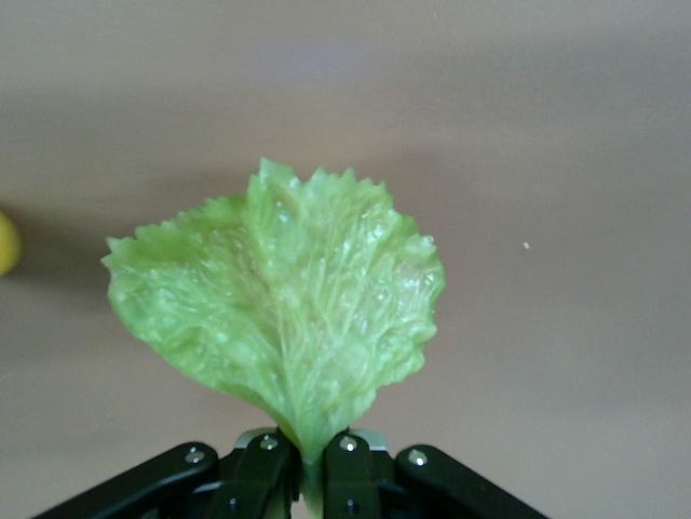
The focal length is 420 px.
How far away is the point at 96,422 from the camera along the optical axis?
11.58 inches

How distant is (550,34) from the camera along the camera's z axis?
177 millimetres

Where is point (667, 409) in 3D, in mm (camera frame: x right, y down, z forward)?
(231, 107, 299)

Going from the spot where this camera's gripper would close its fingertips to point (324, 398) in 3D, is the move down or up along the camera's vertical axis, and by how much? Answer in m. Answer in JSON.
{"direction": "up", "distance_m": 0.018}

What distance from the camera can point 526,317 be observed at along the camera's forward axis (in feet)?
0.829

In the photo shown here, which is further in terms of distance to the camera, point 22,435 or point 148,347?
point 22,435

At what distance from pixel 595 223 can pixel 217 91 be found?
0.202 m

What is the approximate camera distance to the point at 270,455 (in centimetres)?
11.3

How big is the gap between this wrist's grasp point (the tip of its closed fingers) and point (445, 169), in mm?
127

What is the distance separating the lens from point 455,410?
29.4cm

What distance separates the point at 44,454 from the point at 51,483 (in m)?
0.037

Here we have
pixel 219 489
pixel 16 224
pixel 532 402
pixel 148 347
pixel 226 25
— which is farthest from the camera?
pixel 532 402

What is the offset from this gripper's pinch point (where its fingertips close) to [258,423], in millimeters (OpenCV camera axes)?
(-53, 56, 134)

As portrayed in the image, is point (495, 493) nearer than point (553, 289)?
Yes

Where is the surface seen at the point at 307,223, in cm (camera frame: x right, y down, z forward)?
(-1.2, -1.1, 12.6)

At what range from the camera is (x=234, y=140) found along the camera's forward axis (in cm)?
19.6

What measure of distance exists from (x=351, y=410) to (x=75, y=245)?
182 millimetres

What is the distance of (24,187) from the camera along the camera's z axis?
206 mm

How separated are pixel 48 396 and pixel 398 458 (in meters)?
0.278

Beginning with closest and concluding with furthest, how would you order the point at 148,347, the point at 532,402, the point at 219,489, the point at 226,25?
the point at 219,489 < the point at 226,25 < the point at 148,347 < the point at 532,402

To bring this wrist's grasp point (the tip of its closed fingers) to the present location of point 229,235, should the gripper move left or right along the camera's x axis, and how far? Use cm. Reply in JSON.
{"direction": "left", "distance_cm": 2.4}

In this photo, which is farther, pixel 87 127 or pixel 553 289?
pixel 553 289

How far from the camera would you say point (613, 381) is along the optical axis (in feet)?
0.927

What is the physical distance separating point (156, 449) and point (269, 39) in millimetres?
293

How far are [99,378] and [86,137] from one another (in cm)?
16.2

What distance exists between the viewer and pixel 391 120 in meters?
0.193

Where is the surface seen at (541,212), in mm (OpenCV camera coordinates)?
(101, -26, 218)
